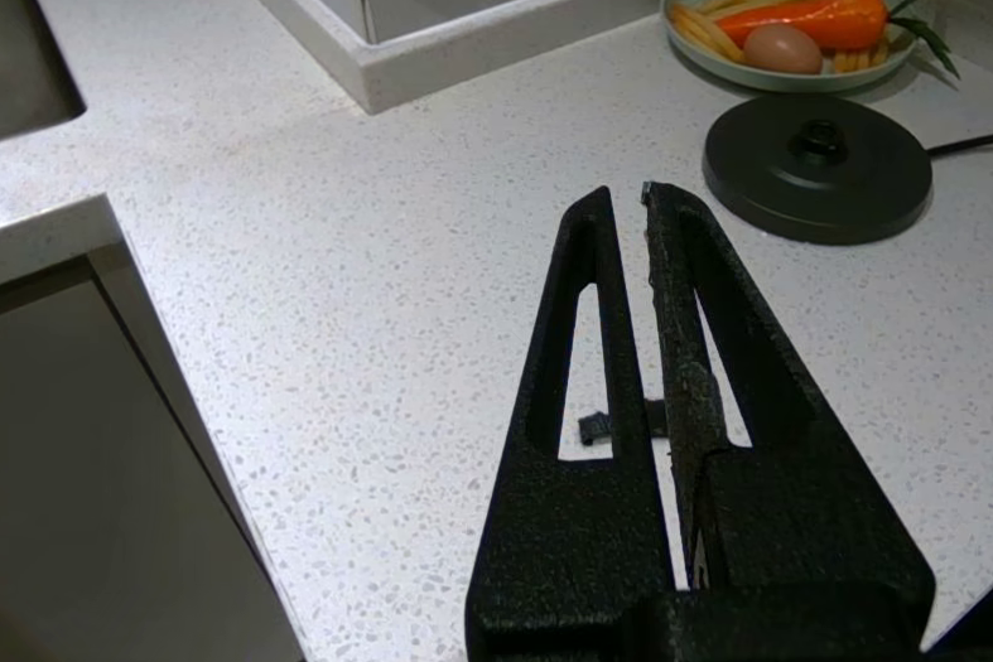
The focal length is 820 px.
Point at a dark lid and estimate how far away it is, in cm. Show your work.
Pixel: (816, 169)
Opposite edges: (706, 150), (930, 187)
Apparent size = sqrt((930 - 706)^2 + (187 - 150)^2) = 227 px
Physical size ≈ 13.8 cm
Distance = focal length * physical size / apparent size = 820 * 13.8 / 227 = 49.9 cm
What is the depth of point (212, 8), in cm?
71.5
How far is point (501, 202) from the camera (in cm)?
51.0
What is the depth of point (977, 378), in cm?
40.2
